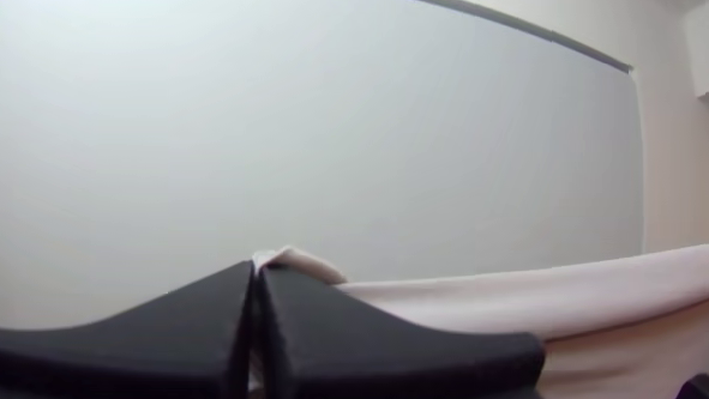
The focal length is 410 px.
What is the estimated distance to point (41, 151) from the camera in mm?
668

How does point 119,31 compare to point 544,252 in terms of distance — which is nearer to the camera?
point 119,31

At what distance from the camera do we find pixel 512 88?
954mm

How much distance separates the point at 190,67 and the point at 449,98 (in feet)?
1.865

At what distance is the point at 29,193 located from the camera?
655 mm

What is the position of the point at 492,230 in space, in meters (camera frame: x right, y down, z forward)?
(0.316, 0.073, 0.903)

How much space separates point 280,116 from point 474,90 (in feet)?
1.506

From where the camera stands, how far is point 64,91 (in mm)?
689

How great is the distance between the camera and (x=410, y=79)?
2.894 ft

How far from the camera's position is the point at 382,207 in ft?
2.756

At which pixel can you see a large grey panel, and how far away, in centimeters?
[284, 109], 80.6 centimeters

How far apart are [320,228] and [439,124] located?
346mm

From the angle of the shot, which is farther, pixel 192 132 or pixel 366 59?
pixel 366 59

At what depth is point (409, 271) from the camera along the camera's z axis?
844 millimetres

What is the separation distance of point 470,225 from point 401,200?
175 mm

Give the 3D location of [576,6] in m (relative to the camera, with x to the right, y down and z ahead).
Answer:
(0.733, -0.560, 1.061)

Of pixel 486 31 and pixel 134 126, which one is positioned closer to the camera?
pixel 134 126

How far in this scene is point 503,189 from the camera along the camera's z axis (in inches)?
36.18
